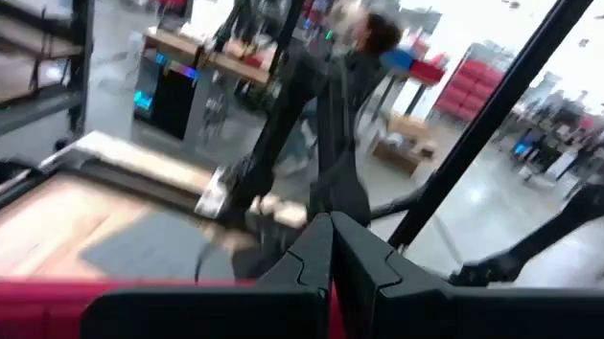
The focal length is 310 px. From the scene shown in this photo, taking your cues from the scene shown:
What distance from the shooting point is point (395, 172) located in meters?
3.48

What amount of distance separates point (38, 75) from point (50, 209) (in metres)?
1.25

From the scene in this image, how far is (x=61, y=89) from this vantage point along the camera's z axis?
1.55 metres

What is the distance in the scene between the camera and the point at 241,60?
2.01 metres

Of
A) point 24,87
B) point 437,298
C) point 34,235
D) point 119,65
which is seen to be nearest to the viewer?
point 437,298

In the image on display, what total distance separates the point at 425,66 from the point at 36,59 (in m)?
3.17

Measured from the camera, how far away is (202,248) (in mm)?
616

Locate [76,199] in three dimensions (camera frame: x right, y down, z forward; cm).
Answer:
(-43.3, 5.8, 59.1)

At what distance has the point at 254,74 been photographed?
1921mm

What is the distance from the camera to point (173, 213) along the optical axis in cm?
66.3

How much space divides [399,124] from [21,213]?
336.5 centimetres

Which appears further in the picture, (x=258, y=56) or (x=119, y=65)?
(x=119, y=65)

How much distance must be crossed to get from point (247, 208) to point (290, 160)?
1.92 meters

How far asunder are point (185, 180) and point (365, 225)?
19.96 inches

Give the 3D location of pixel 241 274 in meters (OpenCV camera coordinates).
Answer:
(-0.086, 0.149, 0.439)

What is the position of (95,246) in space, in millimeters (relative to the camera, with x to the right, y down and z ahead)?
(-354, 132, 528)

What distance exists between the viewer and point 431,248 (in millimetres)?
2473

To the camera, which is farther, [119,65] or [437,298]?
[119,65]

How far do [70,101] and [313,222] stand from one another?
1.94 meters

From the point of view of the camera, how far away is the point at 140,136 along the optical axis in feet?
7.36

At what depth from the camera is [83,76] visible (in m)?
1.59

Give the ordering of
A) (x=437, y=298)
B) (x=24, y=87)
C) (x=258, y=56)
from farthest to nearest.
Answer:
(x=258, y=56)
(x=24, y=87)
(x=437, y=298)

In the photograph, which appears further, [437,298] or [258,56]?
[258,56]
